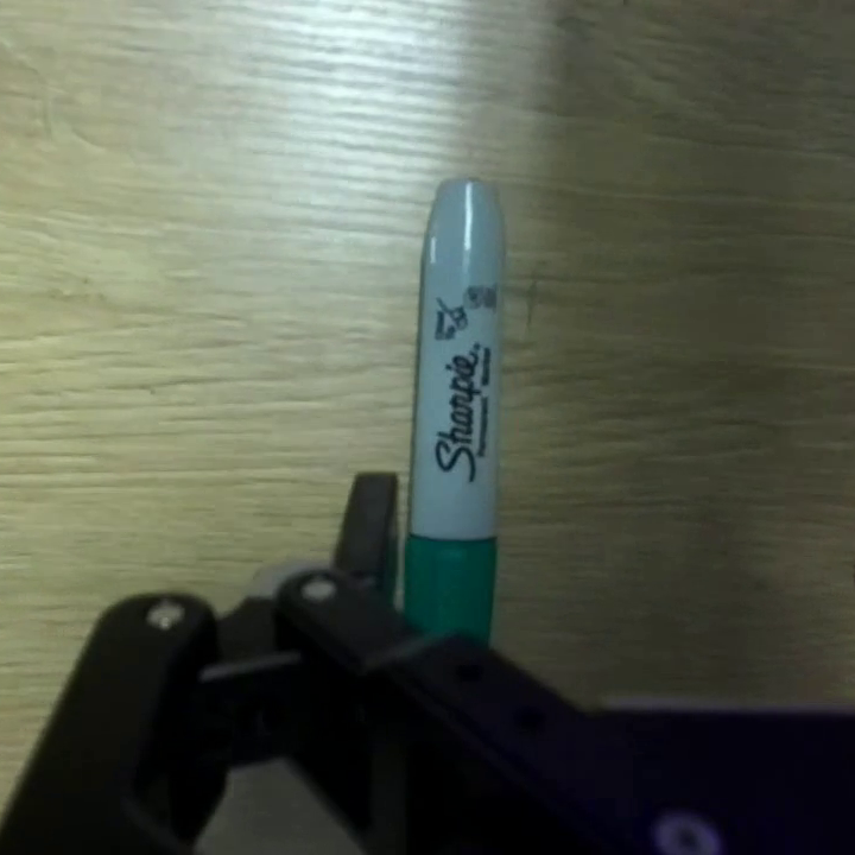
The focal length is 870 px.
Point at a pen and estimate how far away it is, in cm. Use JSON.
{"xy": [457, 393], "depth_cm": 21.6}
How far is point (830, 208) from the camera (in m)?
0.236
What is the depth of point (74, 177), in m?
0.217
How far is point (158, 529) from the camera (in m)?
0.228
